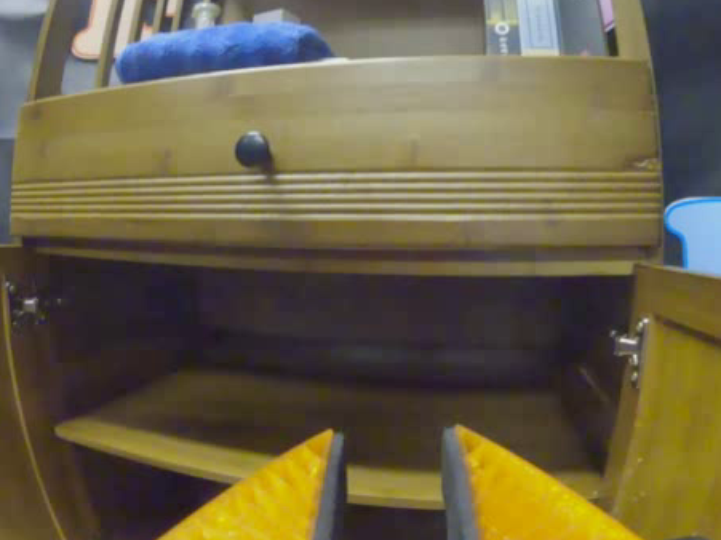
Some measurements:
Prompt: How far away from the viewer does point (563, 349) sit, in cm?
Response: It's roughly 61.8cm from the lens.

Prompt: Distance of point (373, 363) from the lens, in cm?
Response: Roughly 67.7cm.

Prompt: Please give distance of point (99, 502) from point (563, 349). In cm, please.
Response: Just about 61.5cm.

